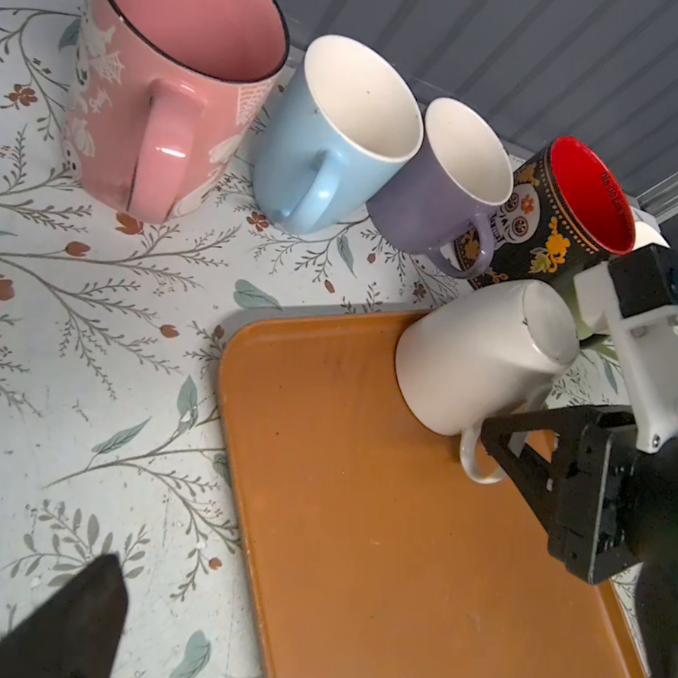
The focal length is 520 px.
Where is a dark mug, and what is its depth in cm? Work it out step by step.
Position in the image: (565, 219)
Endpoints: (514, 174), (570, 281)
Apparent size = √((570 - 514)² + (281 - 174)²) = 121 px
Physical size ≈ 9.2 cm
Distance = focal length × physical size / apparent size = 520 × 9.2 / 121 = 39.5 cm
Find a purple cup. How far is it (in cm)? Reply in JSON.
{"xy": [448, 190], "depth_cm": 35.6}
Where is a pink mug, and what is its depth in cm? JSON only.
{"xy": [183, 28], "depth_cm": 27.6}
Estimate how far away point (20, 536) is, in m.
0.214
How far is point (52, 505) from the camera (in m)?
0.223
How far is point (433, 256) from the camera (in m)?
0.406
